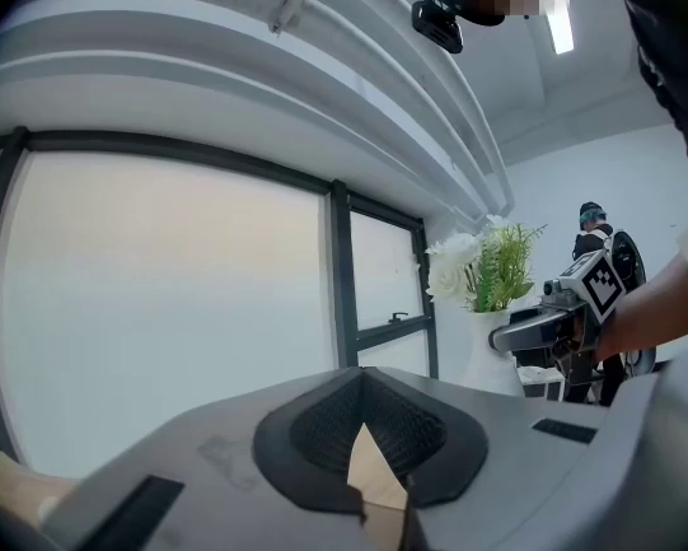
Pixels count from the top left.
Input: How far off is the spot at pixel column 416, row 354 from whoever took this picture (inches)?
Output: 52.9
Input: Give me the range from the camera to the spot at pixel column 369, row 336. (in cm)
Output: 102.4
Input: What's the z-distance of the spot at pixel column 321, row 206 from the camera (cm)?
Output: 104.7
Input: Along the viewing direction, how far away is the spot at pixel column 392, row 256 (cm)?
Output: 131.0
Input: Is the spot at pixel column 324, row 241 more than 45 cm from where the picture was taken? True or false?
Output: True.
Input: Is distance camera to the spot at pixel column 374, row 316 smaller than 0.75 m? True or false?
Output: False.
